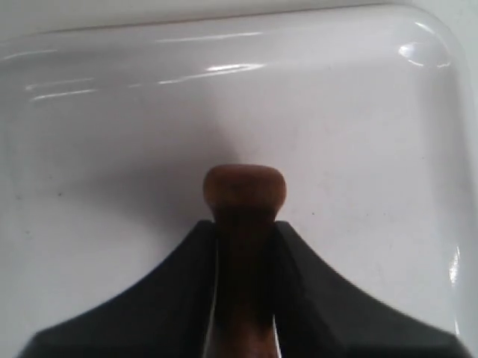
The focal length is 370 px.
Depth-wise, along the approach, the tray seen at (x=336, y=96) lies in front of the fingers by 2.2 inches.
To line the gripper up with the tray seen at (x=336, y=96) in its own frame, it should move 1.6 inches right and 1.8 inches up.
